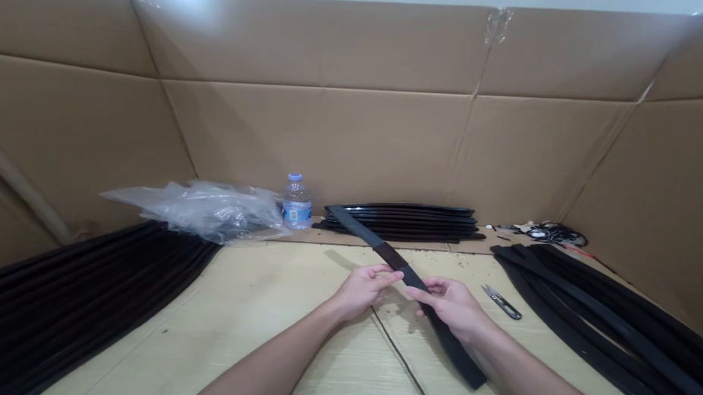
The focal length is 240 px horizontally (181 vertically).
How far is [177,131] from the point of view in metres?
0.70

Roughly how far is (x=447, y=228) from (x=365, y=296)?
392 millimetres

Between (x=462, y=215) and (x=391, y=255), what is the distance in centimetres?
35.2

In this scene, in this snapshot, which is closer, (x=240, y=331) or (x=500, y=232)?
(x=240, y=331)

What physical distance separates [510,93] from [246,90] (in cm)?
59.6

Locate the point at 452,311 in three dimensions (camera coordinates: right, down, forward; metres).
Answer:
(0.128, 0.192, 0.277)

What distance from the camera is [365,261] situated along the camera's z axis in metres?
0.53

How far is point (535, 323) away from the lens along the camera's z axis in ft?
1.13

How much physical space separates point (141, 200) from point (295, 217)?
0.32 m

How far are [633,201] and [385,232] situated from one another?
59.9 cm

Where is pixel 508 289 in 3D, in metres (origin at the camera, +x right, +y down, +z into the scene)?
(0.306, 0.240, 0.421)

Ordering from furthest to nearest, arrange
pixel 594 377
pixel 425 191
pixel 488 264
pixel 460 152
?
pixel 425 191 > pixel 460 152 > pixel 488 264 > pixel 594 377

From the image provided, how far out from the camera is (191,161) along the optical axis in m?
0.74

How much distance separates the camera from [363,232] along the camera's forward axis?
41.0 centimetres

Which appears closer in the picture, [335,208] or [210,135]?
[335,208]

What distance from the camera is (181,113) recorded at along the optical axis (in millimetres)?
675

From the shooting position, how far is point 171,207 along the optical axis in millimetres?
559

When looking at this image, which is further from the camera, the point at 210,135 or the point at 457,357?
the point at 210,135

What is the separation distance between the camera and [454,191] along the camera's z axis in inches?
25.98

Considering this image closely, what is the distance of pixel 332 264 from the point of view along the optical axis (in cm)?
51.8

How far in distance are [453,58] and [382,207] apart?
0.45 m

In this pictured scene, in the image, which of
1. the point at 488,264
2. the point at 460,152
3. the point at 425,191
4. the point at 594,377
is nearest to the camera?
the point at 594,377

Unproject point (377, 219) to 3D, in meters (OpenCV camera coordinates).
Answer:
(0.070, 0.078, 0.620)
